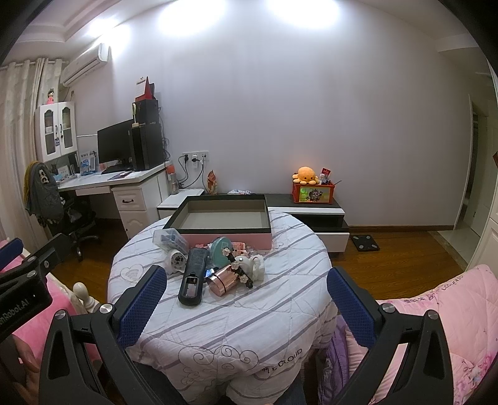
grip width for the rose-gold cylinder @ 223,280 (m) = 0.057
